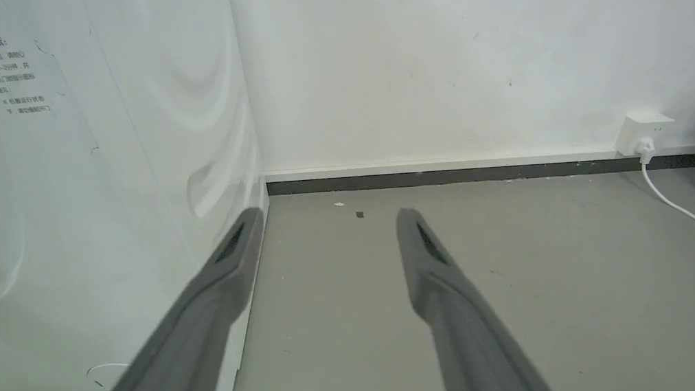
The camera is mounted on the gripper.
Operator: What's the range from the camera to point 312,16? No need to be exact. Don't use digits.
Robot: Sixty-four centimetres.
Operator: Tell me the distance from the viewpoint to the sticker at 12,78. No need to be exact. Don't use digits.
Robot: Eighteen centimetres.
Operator: Point 492,55 vs point 362,192: is the first one nearer the camera? Return a boolean.
Robot: True
Operator: Looking at this photo, what's the depth of point 588,70? No need to be exact. Don't use digits.
Robot: Seventy-five centimetres.
Operator: How far away from the viewer does point 410,179 sit? No need to be exact. Don't use digits.
Robot: Eighty-six centimetres.
Operator: Identify whichever of point 693,306 and point 654,139 lies farther from the camera.
Robot: Point 654,139.
